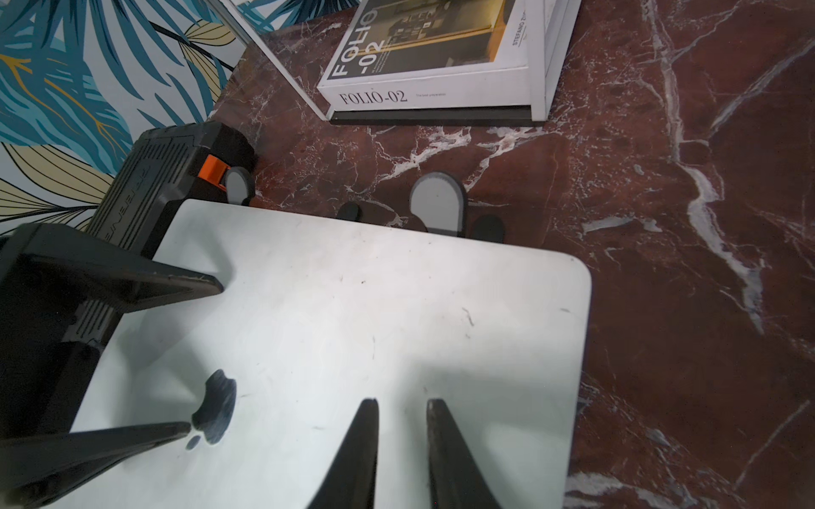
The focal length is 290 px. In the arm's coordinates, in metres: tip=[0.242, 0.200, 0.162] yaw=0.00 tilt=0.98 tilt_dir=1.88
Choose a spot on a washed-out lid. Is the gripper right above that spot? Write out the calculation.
Washed-out lid: at (352, 308)
Where the gripper would land: (416, 411)
Error right in the image ≈ -0.032 m
Error up in the image ≈ 0.039 m
Image right, in the arm's axes = (cos(yaw), sin(yaw)) = (cos(0.00), sin(0.00)) = (1.000, 0.000)
Image up, in the arm's axes = (-sin(yaw), cos(yaw)) = (0.000, 1.000)
Move = error right * image right + error up * image up = -0.032 * (1.000, 0.000) + 0.039 * (0.000, 1.000) = (-0.032, 0.039) m
Goal = tip + move = (0.242, 0.200) + (-0.032, 0.039) = (0.210, 0.239) m
Length of the move = sqrt((-0.032)^2 + 0.039^2) = 0.050 m
Lined up (within 0.02 m)? 0.050 >= 0.02, so no
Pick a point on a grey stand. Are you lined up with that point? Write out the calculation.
Grey stand: at (438, 200)
Where the gripper would land: (416, 411)
Error right in the image ≈ 0.012 m
Error up in the image ≈ 0.086 m
Image right, in the arm's axes = (cos(yaw), sin(yaw)) = (cos(0.00), sin(0.00)) = (1.000, 0.000)
Image up, in the arm's axes = (-sin(yaw), cos(yaw)) = (0.000, 1.000)
Move = error right * image right + error up * image up = 0.012 * (1.000, 0.000) + 0.086 * (0.000, 1.000) = (0.012, 0.086) m
Goal = tip + move = (0.242, 0.200) + (0.012, 0.086) = (0.254, 0.286) m
Length of the move = sqrt(0.012^2 + 0.086^2) = 0.087 m
Lined up (within 0.02 m)? 0.087 >= 0.02, so no
